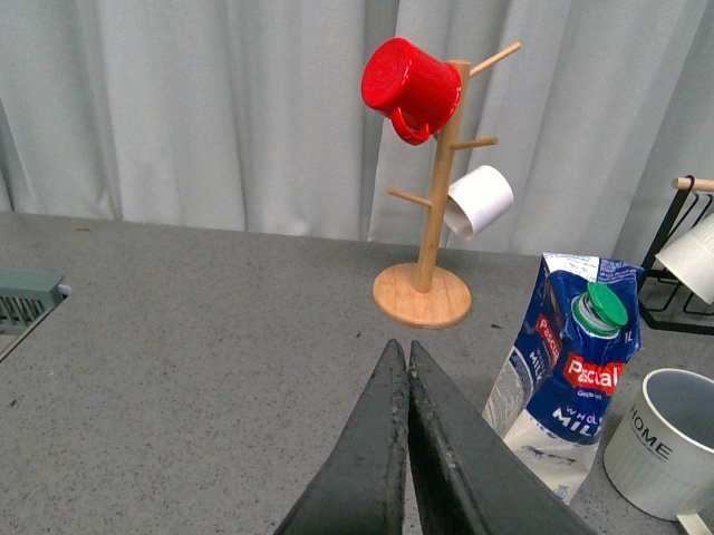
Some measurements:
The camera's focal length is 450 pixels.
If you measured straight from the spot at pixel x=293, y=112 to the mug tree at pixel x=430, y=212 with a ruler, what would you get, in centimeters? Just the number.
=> 24.8
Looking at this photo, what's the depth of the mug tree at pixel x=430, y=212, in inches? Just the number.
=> 20.3
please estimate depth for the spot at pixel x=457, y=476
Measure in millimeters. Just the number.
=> 63
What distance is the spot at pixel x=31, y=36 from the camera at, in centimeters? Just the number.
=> 58.2
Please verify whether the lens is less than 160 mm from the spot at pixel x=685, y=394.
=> no
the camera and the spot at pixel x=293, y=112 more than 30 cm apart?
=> yes
